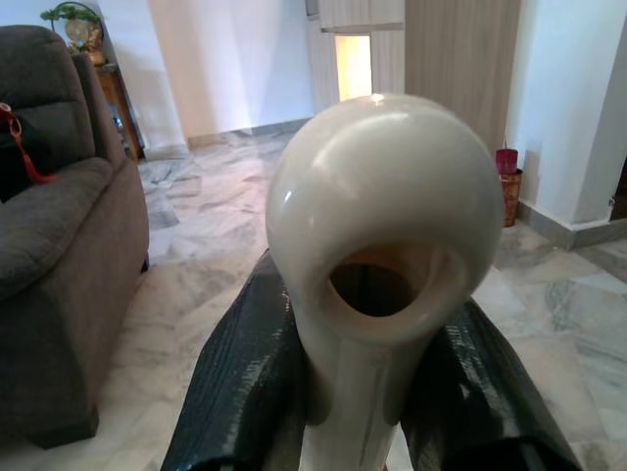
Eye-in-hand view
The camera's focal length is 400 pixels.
<question>I want the one farther from the camera, the spot at (28, 314) or the spot at (466, 196). Tell me briefly.</question>
<answer>The spot at (28, 314).</answer>
<question>The spot at (108, 452) is it farther from camera than the spot at (32, 281)?</question>
<answer>Yes.</answer>
<question>Give me the range from the camera to the spot at (366, 365). Answer in a sentence.</question>
<answer>The spot at (366, 365) sits about 6.1 centimeters away.</answer>
